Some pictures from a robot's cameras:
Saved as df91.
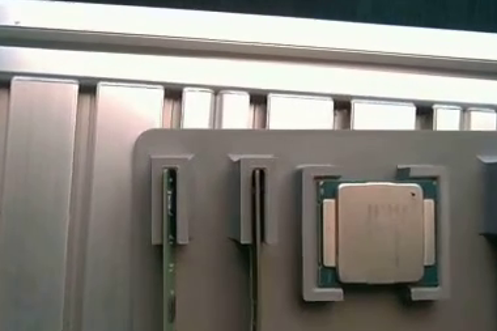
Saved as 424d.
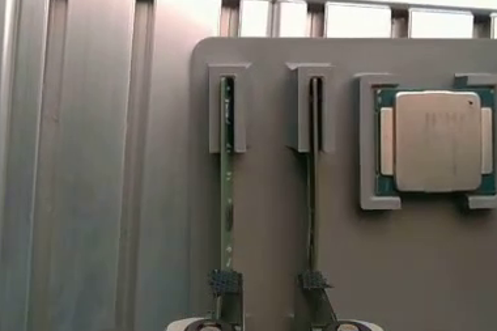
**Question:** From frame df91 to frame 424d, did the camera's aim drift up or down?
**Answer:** down

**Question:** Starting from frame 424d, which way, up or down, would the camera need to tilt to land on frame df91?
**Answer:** up

